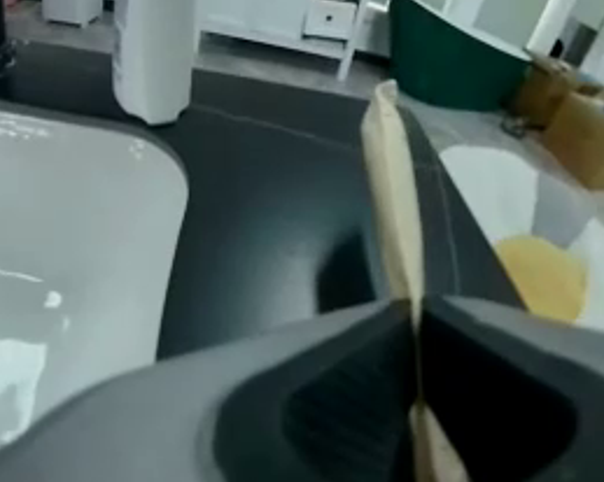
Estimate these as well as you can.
**From this vantage point, how far off is the spot at pixel (85, 40), in centimetres? Format: JSON**
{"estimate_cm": 171}

**What is the depth value of the spot at pixel (434, 26), in centimetres? Format: JSON**
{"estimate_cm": 165}

**Of the spot at pixel (572, 61) and the spot at pixel (364, 8), which is a longer way from the camera? Format: JSON**
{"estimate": "spot at pixel (572, 61)"}

**Need the closer of the spot at pixel (288, 19) and the spot at pixel (514, 98) to the camera. Format: JSON**
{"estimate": "spot at pixel (288, 19)"}

